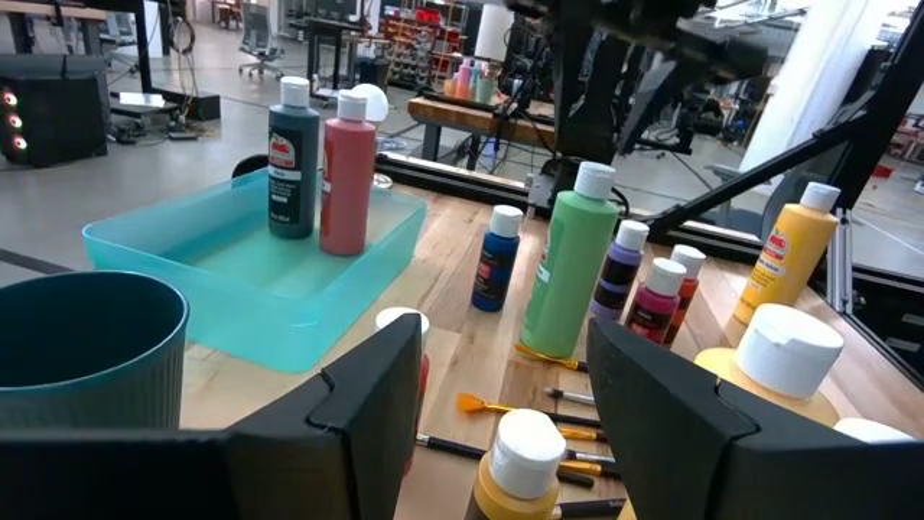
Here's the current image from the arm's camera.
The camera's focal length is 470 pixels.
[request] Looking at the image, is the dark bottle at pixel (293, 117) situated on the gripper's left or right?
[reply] Left
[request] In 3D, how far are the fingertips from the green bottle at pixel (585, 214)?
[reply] Roughly 24.8 cm
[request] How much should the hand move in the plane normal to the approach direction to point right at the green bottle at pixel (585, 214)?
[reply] 7.6 cm to the right and 2.6 cm down
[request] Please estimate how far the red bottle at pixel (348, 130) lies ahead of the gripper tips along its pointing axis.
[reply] Roughly 37.0 cm
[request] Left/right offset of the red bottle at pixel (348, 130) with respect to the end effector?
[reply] 12.4 cm to the left
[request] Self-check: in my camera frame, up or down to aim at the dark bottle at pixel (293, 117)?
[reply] Up
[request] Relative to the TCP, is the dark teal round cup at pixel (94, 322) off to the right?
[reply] Nope
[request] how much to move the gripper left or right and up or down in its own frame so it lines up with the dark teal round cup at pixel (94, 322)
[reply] 18.5 cm to the left and 4.5 cm down
